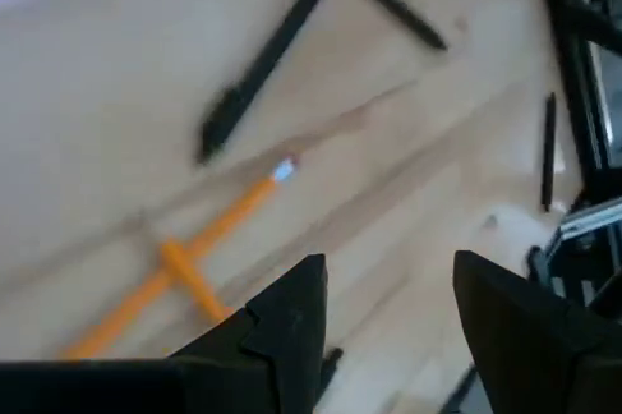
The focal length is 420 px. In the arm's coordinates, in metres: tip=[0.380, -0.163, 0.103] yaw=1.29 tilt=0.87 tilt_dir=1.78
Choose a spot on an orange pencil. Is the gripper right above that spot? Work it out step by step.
Orange pencil: at (106, 331)
Spot straight below the gripper: (200, 239)
Offset right in the image ≈ -0.037 m
Offset up in the image ≈ -0.033 m
Image right, in the arm's axes = (cos(yaw), sin(yaw)) = (cos(1.29), sin(1.29)) = (0.277, 0.961)
Image up, in the arm's axes = (-sin(yaw), cos(yaw)) = (-0.961, 0.277)
Move = offset right * image right + offset up * image up = -0.037 * (0.277, 0.961) + (-0.033) * (-0.961, 0.277) = (0.021, -0.045) m
New position = tip + move = (0.380, -0.163) + (0.021, -0.045) = (0.401, -0.208) m
Length of the move = sqrt(0.021^2 + (-0.045)^2) = 0.050 m
Lined up (within 0.02 m)? 0.050 >= 0.02, so no
